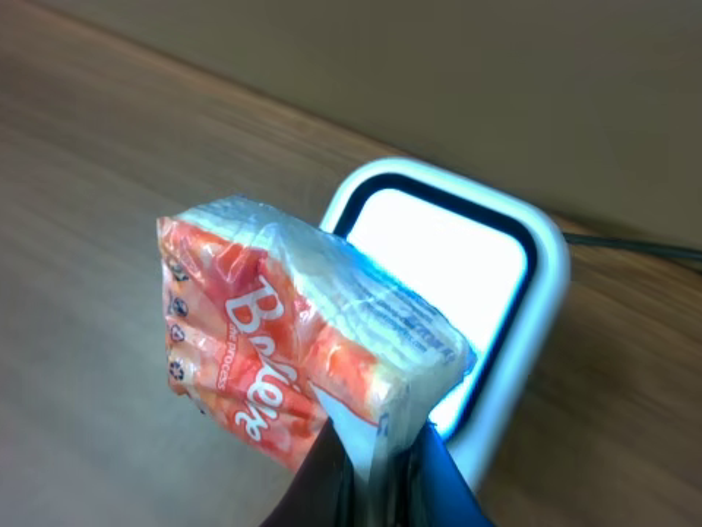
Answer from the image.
- proximity winner the spot at 135,145 vs the spot at 89,315: The spot at 89,315.
- distance from the spot at 135,145 to the spot at 89,315: 12 centimeters.
- the spot at 239,40 depth value: 30 centimeters.
